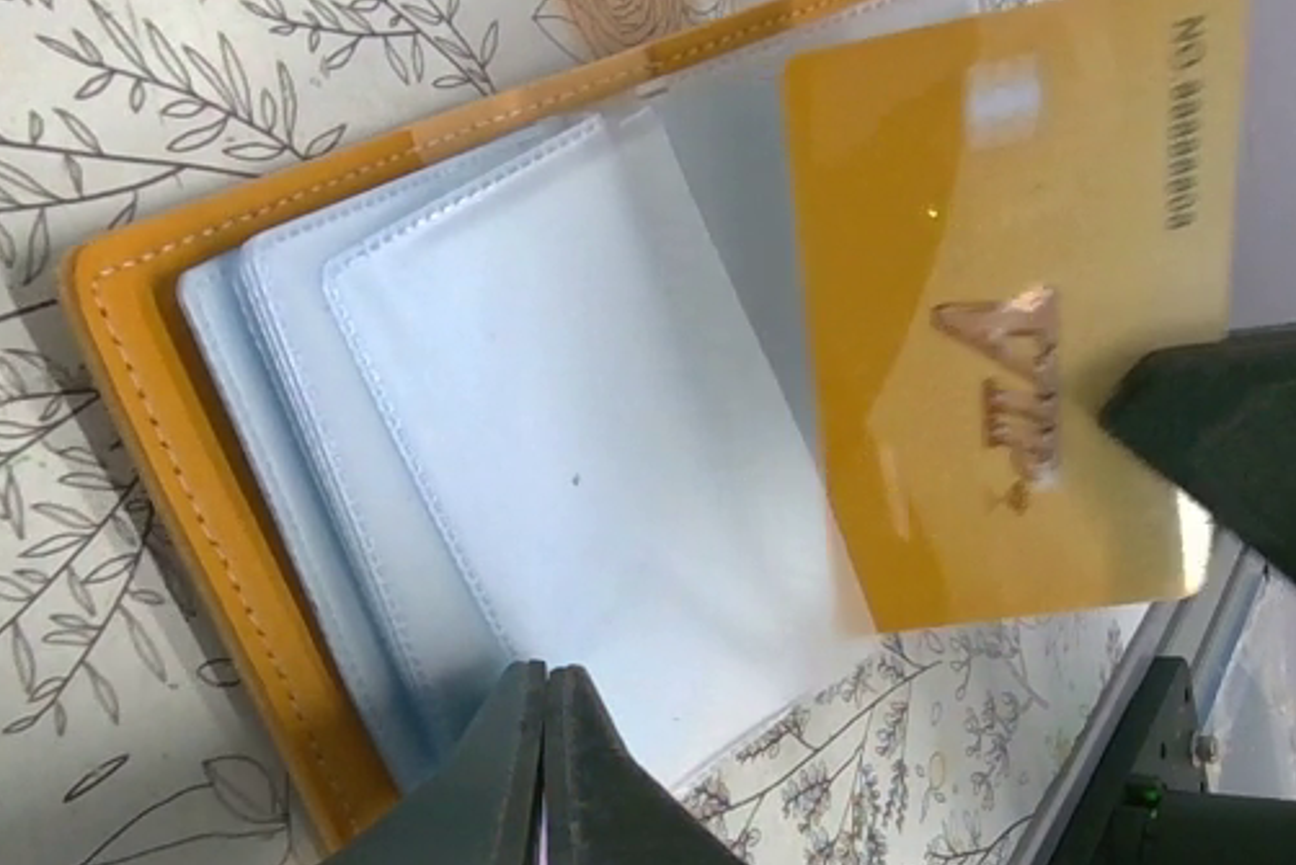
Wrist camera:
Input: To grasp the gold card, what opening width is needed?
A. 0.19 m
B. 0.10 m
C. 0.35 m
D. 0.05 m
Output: D.
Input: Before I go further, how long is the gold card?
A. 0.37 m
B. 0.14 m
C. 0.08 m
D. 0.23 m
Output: C.
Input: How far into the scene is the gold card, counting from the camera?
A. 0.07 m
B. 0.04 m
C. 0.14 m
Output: C.
